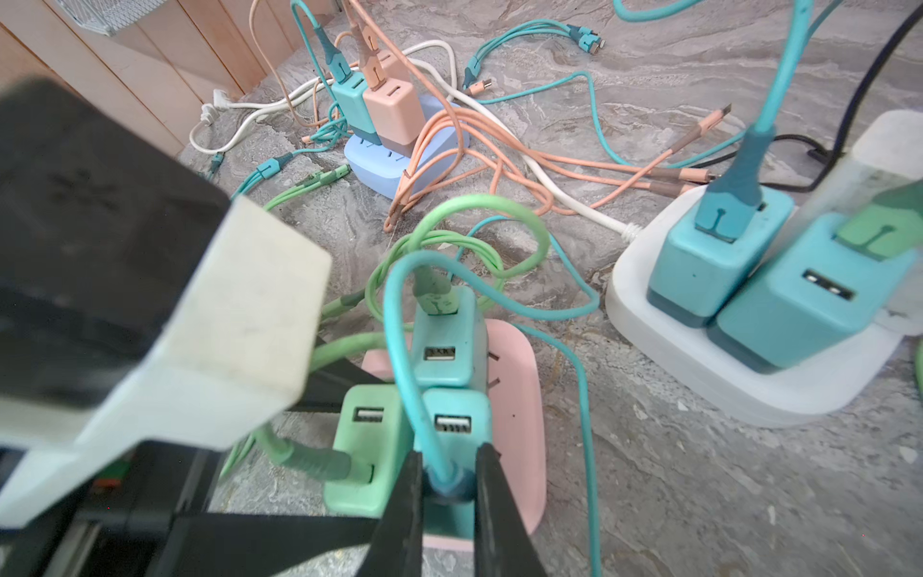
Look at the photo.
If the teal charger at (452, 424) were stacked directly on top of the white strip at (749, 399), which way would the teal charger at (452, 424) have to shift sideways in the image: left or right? right
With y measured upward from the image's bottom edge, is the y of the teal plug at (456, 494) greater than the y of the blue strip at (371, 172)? no
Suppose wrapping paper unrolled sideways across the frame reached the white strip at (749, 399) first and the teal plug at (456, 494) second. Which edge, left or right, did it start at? right
